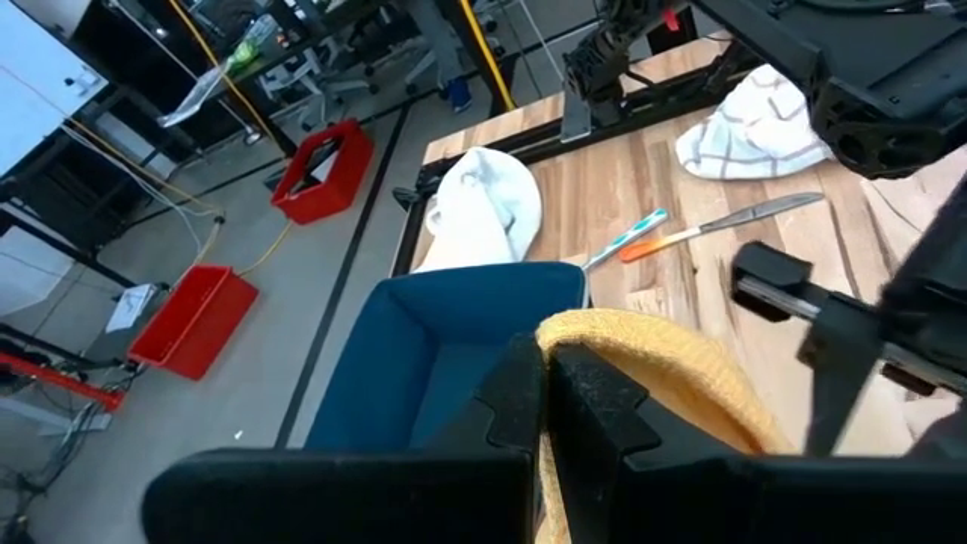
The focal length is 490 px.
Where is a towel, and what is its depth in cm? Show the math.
Location: (485, 213)
Edges: (434, 206), (539, 226)
Size in the image = √((539 − 434)² + (226 − 206)²) = 107 px
Real size ≈ 16.5 cm
Distance from the camera = focal length × real size / size in the image = 490 × 16.5 / 107 = 75.6 cm
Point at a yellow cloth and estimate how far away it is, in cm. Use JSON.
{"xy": [673, 360], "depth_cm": 10.6}
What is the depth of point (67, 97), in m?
3.398
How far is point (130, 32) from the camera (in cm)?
343.3
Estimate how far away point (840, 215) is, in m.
0.516
